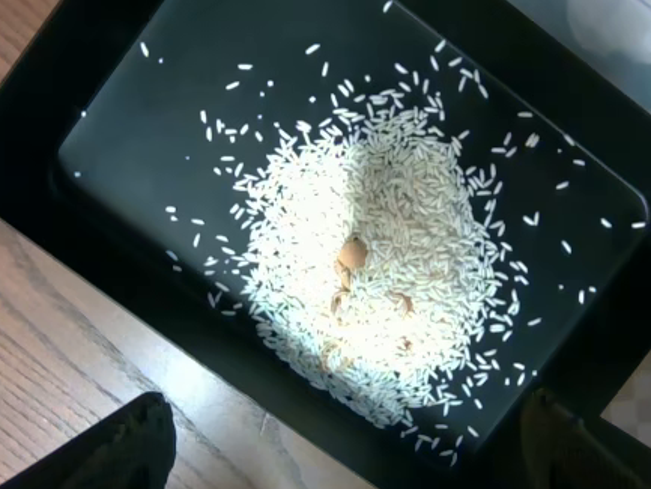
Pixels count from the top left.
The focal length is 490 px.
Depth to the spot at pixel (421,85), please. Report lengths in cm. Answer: 22.6 centimeters
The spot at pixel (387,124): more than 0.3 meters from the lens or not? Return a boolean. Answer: False
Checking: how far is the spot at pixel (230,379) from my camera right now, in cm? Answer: 19.7 centimeters
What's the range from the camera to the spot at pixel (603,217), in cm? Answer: 22.8 centimeters
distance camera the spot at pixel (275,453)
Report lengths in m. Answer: 0.241 meters
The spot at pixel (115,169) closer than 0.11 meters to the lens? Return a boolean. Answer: False
